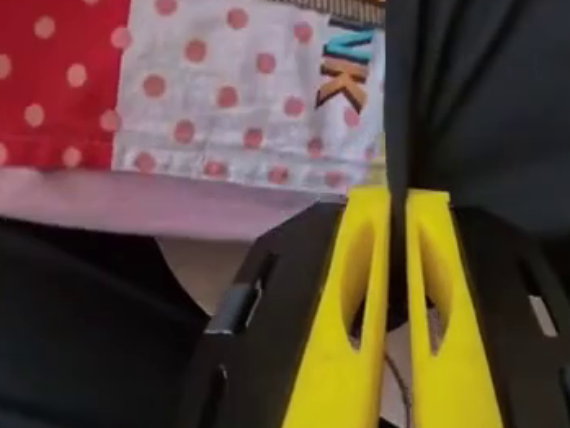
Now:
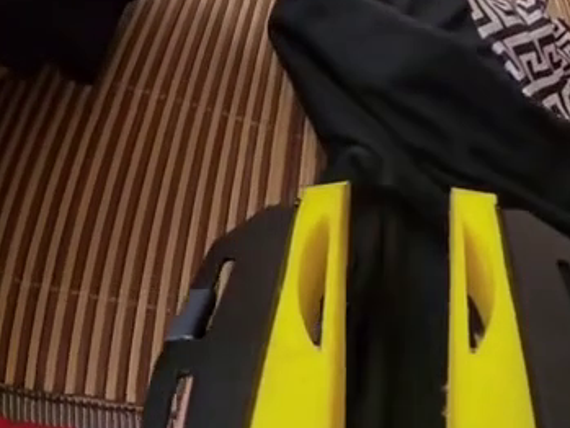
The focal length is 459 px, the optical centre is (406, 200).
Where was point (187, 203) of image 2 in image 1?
out of view
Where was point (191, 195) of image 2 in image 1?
out of view
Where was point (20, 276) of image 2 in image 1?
out of view
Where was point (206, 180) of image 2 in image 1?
out of view
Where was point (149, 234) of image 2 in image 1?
out of view
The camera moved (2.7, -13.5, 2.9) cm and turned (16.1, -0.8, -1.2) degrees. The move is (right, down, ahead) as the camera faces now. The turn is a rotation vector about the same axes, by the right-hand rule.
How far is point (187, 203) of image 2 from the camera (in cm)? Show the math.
In image 1: out of view, so can't triangulate
Depth ≈ 19.8 cm
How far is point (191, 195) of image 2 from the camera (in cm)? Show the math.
In image 1: out of view, so can't triangulate
Depth ≈ 20.1 cm
